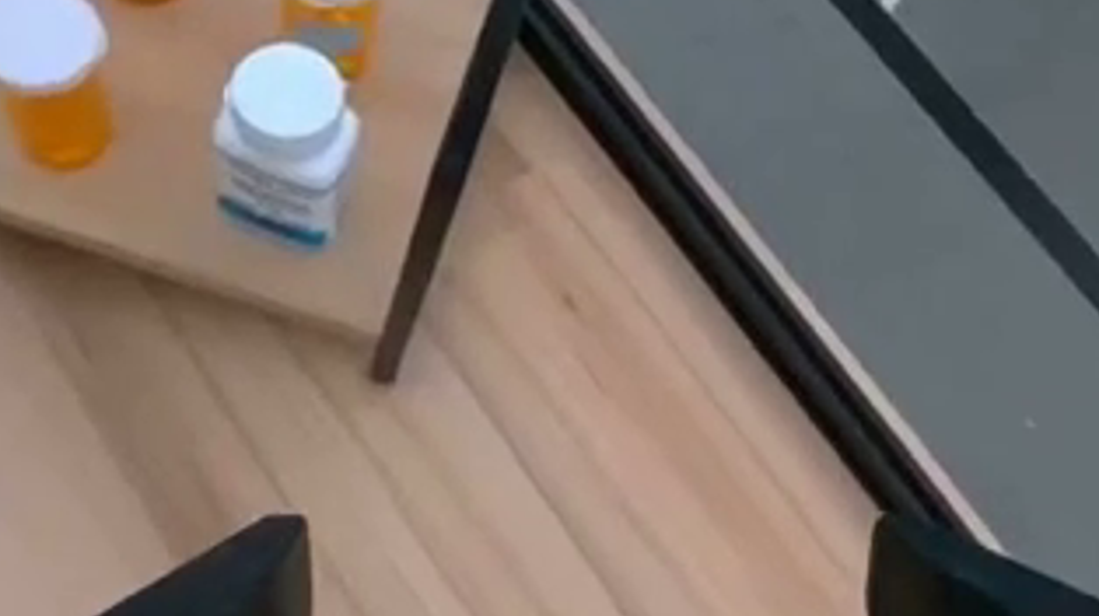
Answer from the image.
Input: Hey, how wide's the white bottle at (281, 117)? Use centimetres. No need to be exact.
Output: Around 5 cm, I'd say.
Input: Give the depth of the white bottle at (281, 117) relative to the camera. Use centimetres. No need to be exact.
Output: Roughly 40 cm from the viewpoint.
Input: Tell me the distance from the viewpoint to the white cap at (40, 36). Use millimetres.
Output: Approximately 409 mm.
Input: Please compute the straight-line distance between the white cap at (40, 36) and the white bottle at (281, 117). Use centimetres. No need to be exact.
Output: 10 cm or so.
